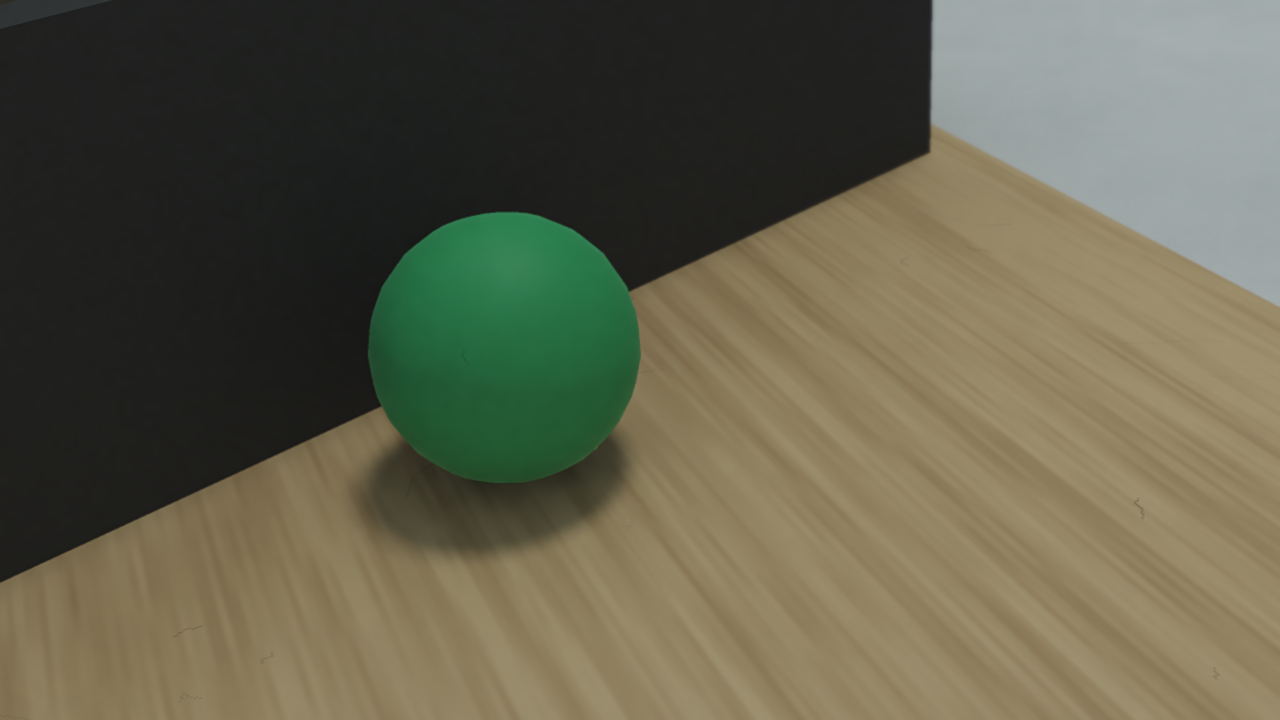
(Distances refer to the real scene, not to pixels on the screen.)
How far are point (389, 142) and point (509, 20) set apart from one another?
28 millimetres

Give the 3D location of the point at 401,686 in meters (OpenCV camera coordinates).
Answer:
(-0.030, 0.041, 0.183)

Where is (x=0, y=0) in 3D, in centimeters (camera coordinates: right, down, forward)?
(-10.1, -5.7, 23.2)

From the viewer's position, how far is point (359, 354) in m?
0.237

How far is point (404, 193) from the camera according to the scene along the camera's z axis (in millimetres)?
233

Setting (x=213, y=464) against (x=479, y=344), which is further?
(x=213, y=464)

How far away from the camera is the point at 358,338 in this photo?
23.6 centimetres

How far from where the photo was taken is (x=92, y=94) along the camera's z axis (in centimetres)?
19.5

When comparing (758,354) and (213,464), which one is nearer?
(213,464)

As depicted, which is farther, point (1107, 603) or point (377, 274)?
point (377, 274)

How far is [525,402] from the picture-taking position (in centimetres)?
19.8

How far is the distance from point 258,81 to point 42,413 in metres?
0.056

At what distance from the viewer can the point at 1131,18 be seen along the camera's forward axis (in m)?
0.390

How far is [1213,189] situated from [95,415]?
21.4 cm

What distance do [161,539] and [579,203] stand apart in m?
0.091

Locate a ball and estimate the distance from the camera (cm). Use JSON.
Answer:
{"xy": [504, 347], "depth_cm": 19.6}

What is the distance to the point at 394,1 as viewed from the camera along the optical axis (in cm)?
22.0

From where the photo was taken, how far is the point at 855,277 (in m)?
0.270
